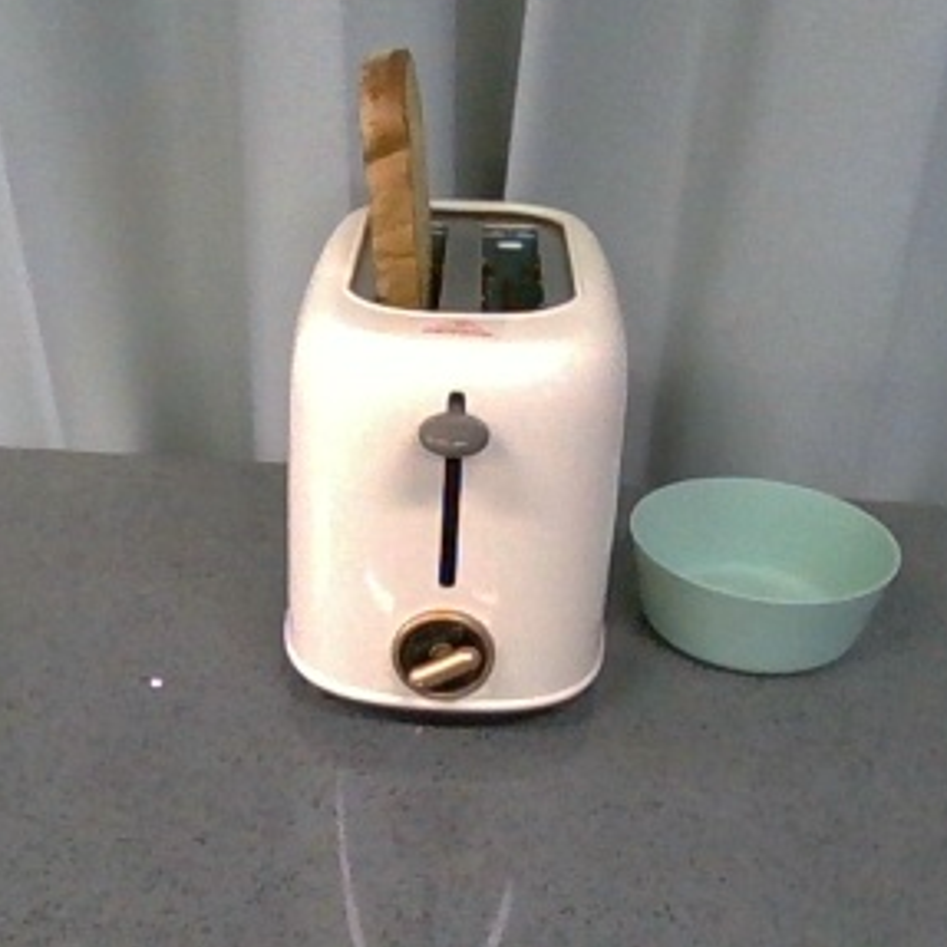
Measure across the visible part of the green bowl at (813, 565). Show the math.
True size ≈ 11.4 cm
Edge pixels: (638, 575), (895, 575)
Size in the image = 895 - 638 = 257 px
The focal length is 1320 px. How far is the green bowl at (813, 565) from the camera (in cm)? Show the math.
Depth = focal length × true size / size in the image = 1320 × 11.4 / 257 = 58.6 cm
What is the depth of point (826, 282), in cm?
67.9
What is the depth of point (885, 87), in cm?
62.2
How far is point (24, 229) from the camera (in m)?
0.692
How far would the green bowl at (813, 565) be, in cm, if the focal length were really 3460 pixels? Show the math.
Depth = focal length × true size / size in the image = 3460 × 11.4 / 257 = 153.5 cm
